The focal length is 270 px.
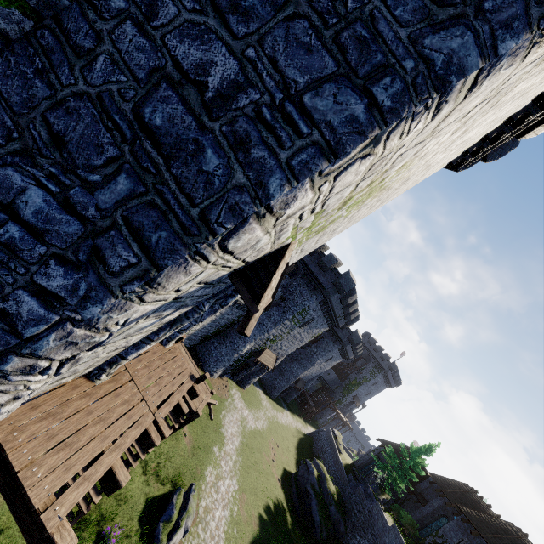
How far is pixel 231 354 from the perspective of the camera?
26797mm

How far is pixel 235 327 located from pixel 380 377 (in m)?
51.8

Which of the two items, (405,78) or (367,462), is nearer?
(405,78)

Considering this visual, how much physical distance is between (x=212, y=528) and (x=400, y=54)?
2174 cm

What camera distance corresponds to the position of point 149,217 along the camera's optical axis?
2.67 meters

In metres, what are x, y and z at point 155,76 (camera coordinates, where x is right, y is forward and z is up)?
(-1.18, 2.75, 1.97)

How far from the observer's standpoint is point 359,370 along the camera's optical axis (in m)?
66.1

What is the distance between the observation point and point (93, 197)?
269 centimetres

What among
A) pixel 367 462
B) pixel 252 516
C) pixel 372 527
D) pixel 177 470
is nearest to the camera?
pixel 177 470

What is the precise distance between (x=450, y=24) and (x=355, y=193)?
2.23 metres

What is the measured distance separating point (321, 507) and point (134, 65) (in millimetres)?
35834

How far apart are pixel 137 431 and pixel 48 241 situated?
5.11 meters

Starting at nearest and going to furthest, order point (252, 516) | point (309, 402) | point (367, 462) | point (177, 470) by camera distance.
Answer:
point (177, 470), point (252, 516), point (367, 462), point (309, 402)

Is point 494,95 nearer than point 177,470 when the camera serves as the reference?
Yes

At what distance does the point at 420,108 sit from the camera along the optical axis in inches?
109

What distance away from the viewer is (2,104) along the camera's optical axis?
279 centimetres

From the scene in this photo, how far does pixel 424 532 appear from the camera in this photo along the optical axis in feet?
99.5

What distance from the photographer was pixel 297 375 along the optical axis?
43.4 metres

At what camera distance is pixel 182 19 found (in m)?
2.78

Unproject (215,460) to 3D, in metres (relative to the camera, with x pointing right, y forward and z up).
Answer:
(-4.09, 19.67, -13.62)

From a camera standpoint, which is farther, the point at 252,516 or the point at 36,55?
the point at 252,516

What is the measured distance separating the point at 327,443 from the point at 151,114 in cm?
4875

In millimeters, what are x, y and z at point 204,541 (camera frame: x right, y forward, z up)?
(-3612, 14539, -14425)
